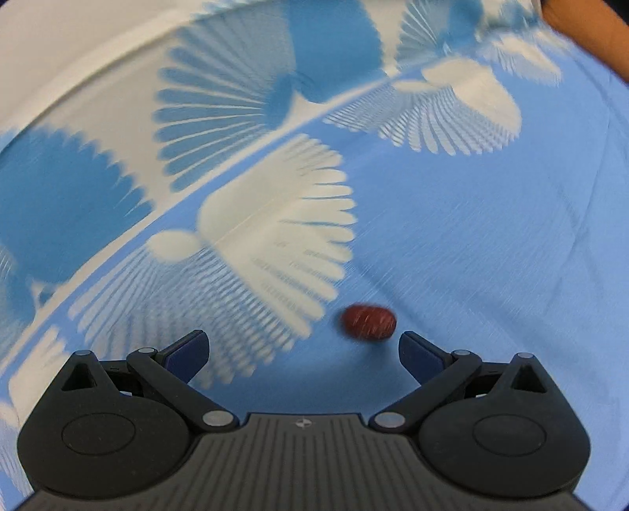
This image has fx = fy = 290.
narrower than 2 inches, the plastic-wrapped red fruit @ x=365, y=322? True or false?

true

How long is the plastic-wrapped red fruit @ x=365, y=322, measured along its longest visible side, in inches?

~1.3 inches

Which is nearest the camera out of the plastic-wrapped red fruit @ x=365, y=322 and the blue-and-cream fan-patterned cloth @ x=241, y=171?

the plastic-wrapped red fruit

